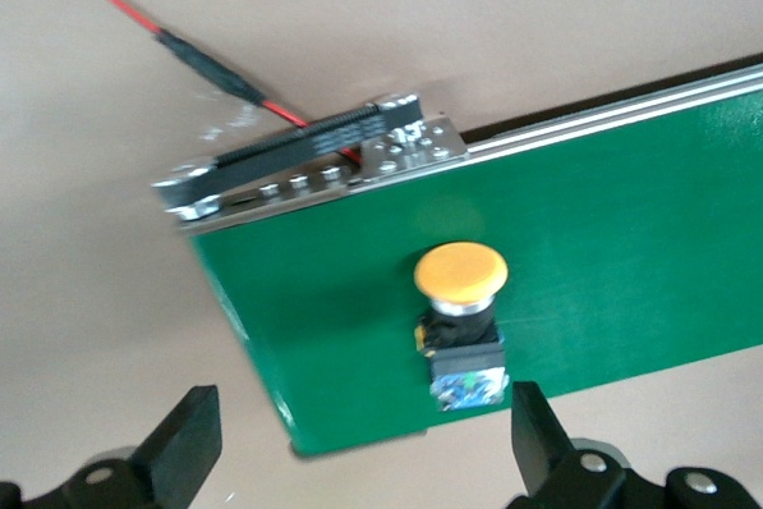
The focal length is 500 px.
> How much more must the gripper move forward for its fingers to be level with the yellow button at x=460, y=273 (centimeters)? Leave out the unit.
6.1
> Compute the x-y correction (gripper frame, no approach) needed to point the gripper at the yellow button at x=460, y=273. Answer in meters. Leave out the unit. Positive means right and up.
[0.037, 0.028]
